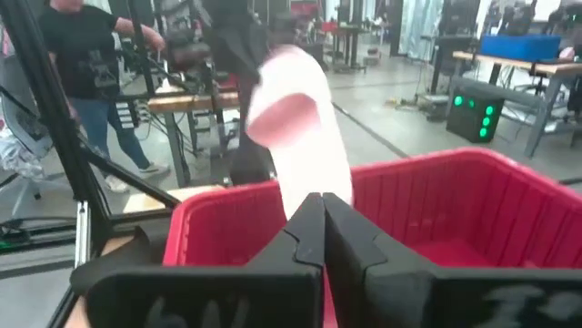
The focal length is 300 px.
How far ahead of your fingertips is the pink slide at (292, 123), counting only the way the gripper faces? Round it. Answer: 0.25 m
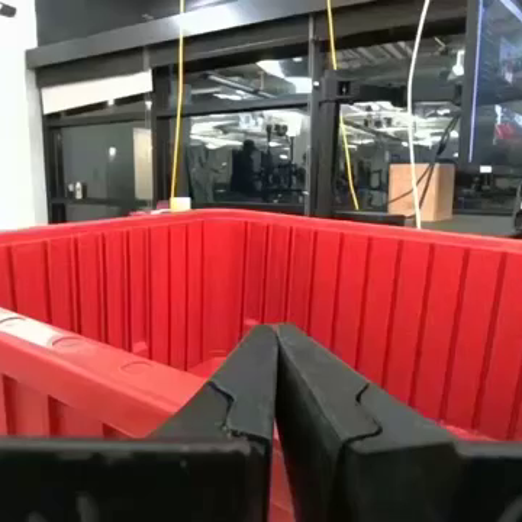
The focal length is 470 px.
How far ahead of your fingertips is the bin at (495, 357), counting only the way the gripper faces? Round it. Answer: 0.30 m
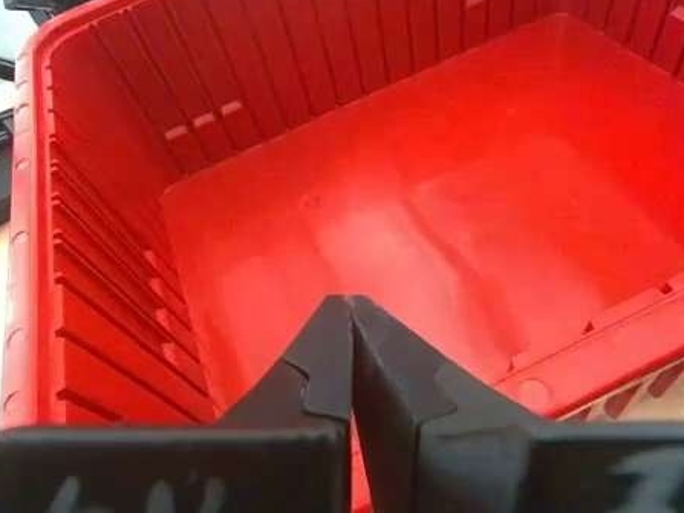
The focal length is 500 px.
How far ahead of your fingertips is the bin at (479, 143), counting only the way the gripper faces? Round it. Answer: 0.41 m
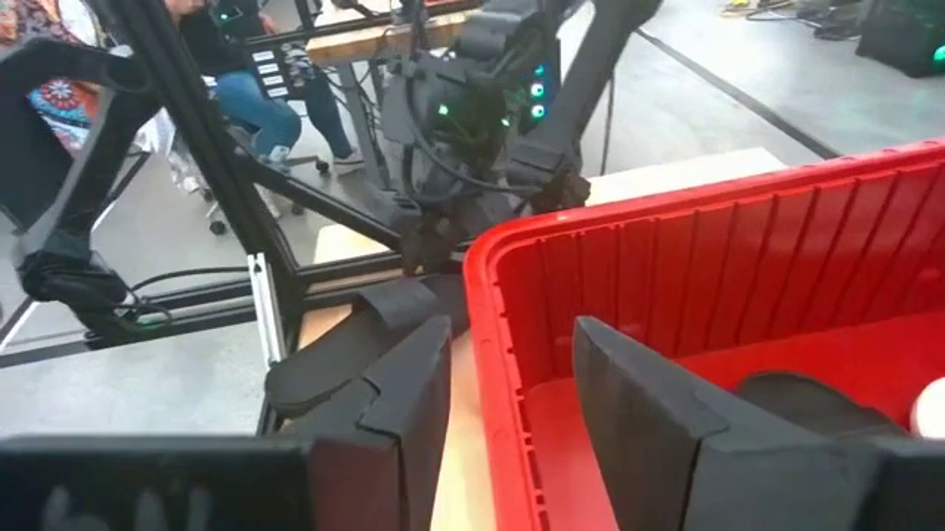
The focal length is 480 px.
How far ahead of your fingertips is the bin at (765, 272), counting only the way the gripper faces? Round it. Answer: 0.30 m
